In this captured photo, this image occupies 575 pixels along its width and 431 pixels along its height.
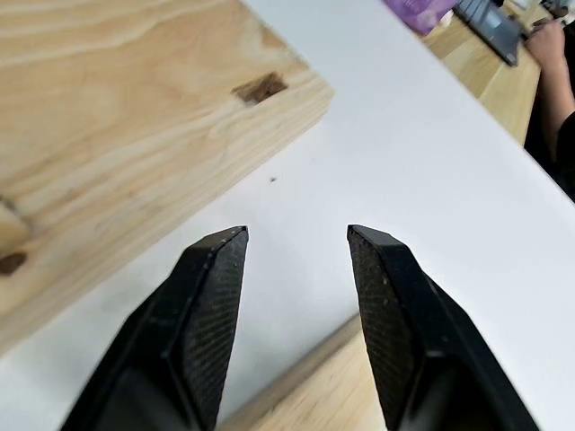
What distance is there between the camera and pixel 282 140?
0.175 meters

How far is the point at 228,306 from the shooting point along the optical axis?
0.079 metres

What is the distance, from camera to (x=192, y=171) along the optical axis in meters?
0.128

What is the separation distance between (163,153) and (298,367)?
11.5cm

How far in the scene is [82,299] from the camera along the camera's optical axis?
0.110 m

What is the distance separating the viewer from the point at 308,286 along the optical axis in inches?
5.73

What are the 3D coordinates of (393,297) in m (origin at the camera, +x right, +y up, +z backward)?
(0.022, -0.016, -0.061)

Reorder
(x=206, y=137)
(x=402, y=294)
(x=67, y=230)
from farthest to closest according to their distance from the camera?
(x=206, y=137), (x=67, y=230), (x=402, y=294)

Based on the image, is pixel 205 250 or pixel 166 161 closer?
pixel 205 250

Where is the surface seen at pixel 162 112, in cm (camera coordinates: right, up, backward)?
(-6.0, 5.2, -12.6)

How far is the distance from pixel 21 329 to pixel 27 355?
1.0 cm

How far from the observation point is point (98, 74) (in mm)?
121

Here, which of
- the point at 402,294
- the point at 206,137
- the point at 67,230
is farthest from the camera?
the point at 206,137

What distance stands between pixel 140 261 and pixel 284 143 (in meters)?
0.109

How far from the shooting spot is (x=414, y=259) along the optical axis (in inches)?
2.67

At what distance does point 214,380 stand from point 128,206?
77mm

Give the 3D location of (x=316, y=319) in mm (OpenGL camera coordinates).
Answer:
(13, -48, -140)

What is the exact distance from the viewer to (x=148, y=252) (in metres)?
0.125

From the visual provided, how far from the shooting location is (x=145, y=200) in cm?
11.4

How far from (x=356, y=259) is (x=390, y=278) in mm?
29

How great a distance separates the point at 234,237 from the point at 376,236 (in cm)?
4.3

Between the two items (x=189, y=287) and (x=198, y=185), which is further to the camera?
(x=198, y=185)
